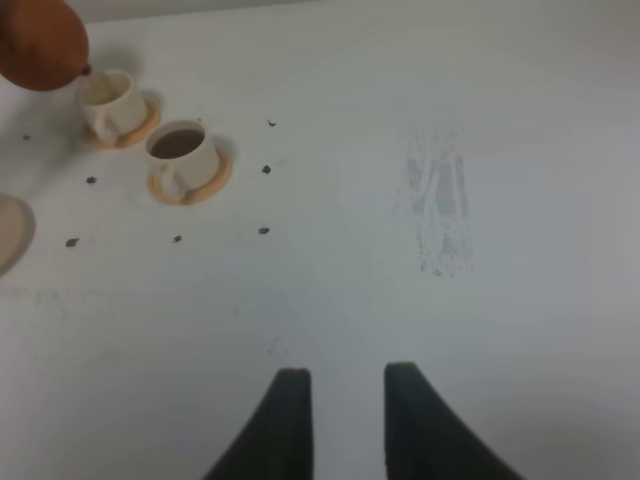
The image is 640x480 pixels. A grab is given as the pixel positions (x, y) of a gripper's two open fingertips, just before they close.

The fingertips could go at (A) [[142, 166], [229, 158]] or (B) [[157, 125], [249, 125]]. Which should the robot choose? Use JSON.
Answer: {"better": "A", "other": "misses"}

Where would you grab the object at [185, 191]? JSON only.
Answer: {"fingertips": [[142, 180], [229, 151]]}

